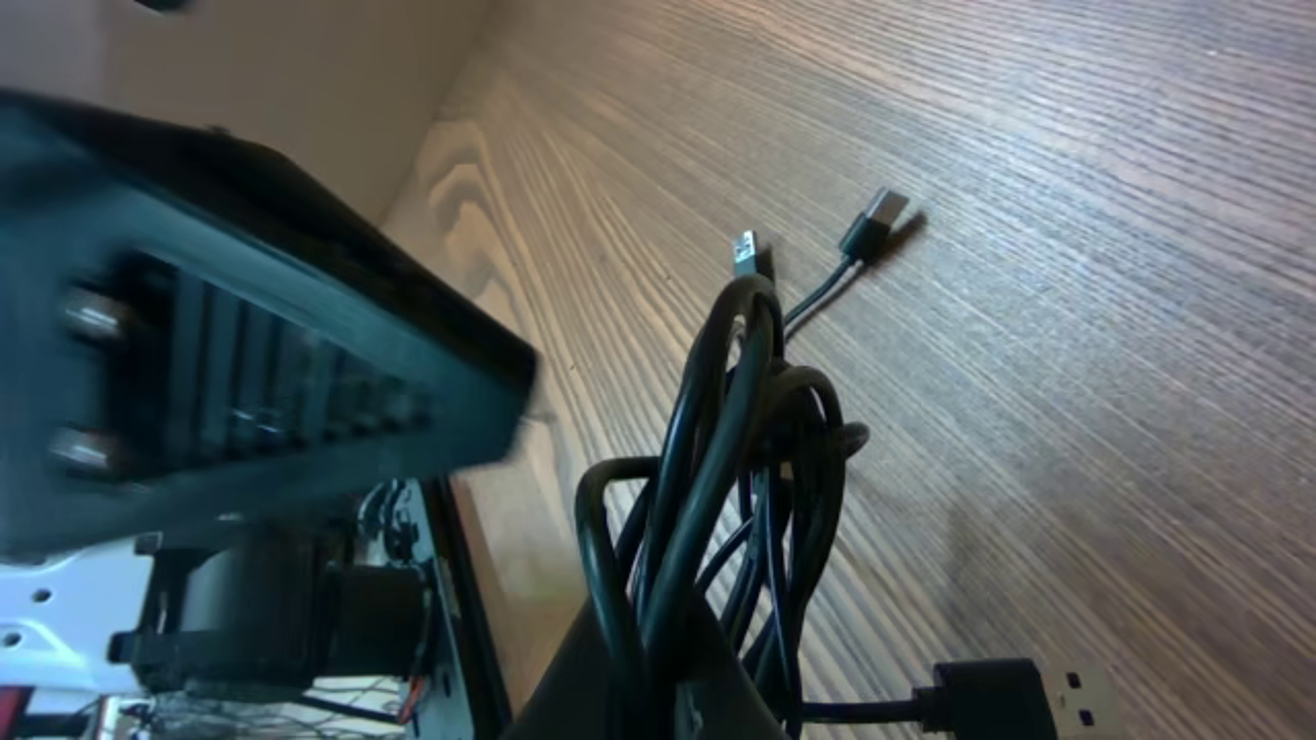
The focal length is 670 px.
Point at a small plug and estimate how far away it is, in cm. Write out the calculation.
Pixel: (874, 223)
Opposite edges: (851, 260), (896, 193)
Size in pixels = √((896 − 851)² + (260 − 193)²) = 81 px
True size ≈ 3.1 cm
Depth = focal length × true size ÷ size in pixels = 670 × 3.1 ÷ 81 = 25.6 cm
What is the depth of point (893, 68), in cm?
27.8
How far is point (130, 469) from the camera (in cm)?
9.9
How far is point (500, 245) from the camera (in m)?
0.525
